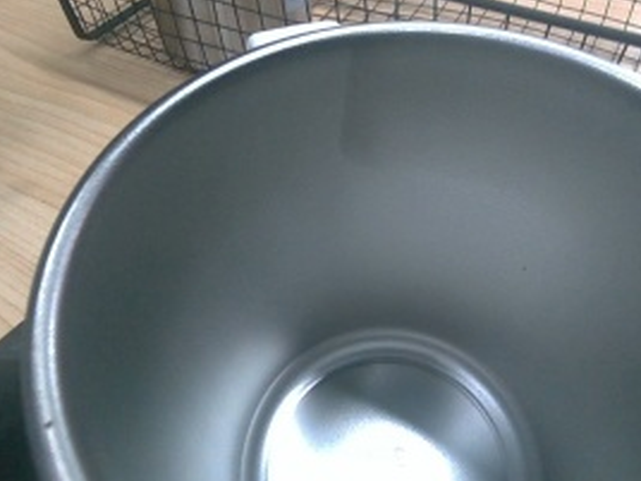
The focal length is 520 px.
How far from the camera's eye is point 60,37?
0.333 meters

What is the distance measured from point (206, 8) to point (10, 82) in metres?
0.131

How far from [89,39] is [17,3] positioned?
0.095 m

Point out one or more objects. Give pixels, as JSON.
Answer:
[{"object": "cup", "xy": [455, 305]}]

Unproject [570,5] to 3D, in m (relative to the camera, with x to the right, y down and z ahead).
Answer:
(0.159, -0.150, 0.315)

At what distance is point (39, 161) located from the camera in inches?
10.23

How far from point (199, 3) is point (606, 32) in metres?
0.188

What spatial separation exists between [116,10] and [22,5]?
7.2 centimetres

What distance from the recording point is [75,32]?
0.315 m

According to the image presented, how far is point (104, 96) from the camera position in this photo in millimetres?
289

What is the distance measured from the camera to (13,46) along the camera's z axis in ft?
1.087

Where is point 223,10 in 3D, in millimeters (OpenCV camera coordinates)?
(-47, -113, 258)

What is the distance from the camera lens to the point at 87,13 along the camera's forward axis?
1.144 feet

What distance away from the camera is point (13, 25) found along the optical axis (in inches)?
13.73

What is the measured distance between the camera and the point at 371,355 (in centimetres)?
15.5
